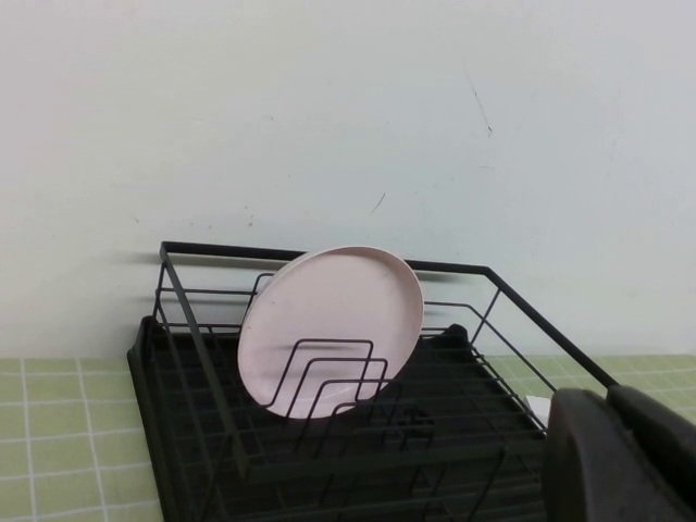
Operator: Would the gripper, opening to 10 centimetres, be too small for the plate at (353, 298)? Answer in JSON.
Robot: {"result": true}
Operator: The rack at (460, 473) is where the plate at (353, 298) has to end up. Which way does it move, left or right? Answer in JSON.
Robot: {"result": "right"}
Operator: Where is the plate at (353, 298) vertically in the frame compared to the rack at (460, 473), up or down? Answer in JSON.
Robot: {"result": "up"}
